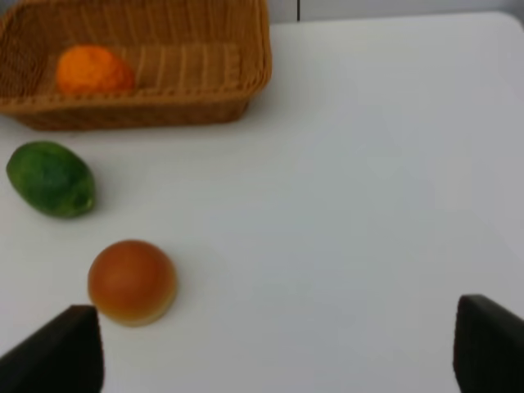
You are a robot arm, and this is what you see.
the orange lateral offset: left 151 millimeters
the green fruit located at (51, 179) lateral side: left
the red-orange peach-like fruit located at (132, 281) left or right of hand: left
